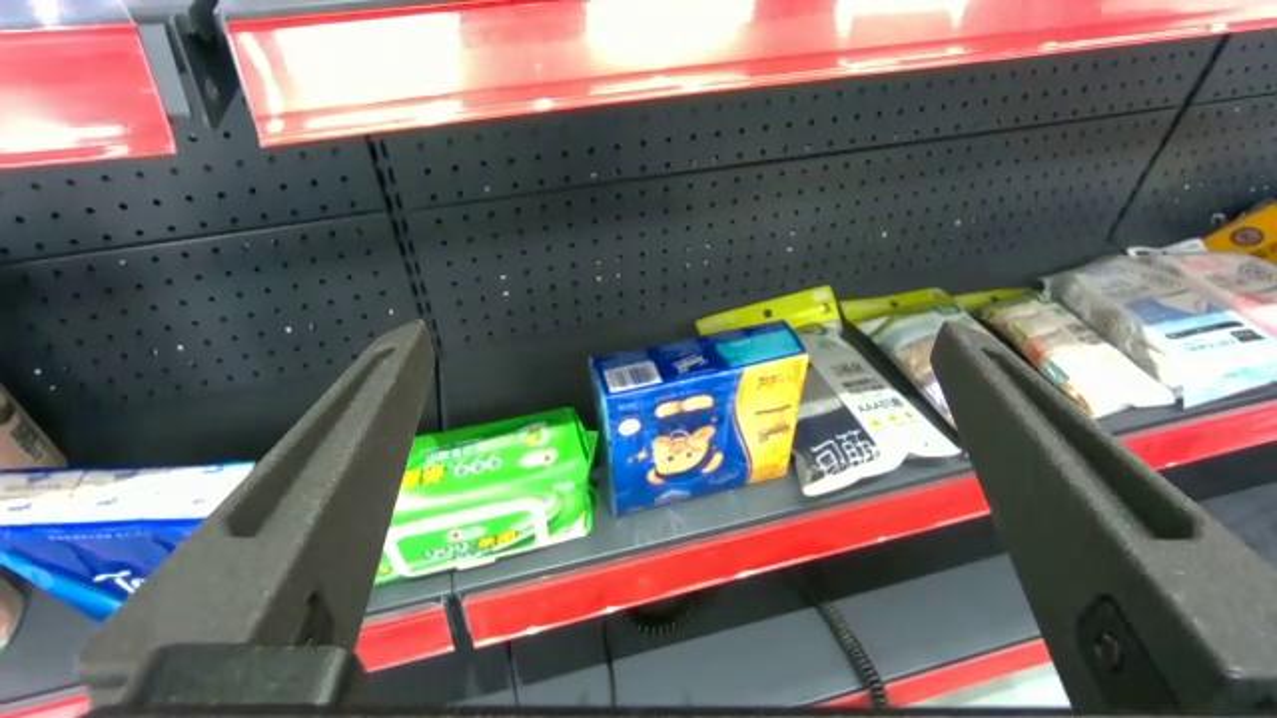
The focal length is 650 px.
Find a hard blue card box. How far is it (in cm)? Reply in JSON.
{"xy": [697, 415], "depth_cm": 49.2}
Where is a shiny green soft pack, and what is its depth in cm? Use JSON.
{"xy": [489, 495], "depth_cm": 45.9}
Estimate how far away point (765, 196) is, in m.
0.633
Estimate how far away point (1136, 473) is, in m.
0.087
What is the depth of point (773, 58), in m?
0.256
